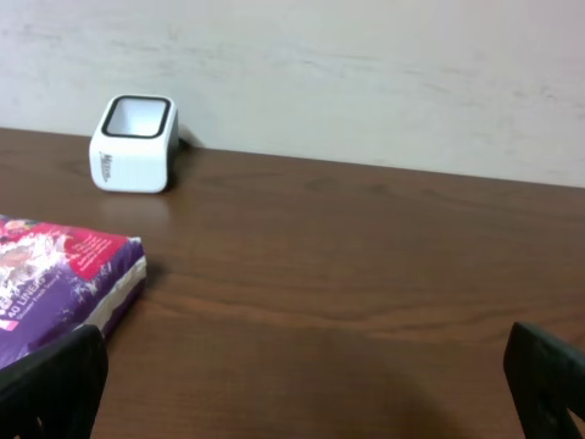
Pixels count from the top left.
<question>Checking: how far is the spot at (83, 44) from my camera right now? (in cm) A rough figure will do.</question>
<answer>54 cm</answer>
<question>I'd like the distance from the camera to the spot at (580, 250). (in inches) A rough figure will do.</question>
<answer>17 in</answer>
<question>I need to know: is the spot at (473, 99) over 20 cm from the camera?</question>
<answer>Yep</answer>
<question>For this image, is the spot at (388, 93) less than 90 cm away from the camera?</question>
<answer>Yep</answer>
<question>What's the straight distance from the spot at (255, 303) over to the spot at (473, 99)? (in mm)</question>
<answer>421 mm</answer>
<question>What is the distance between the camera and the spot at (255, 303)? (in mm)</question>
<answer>338 mm</answer>
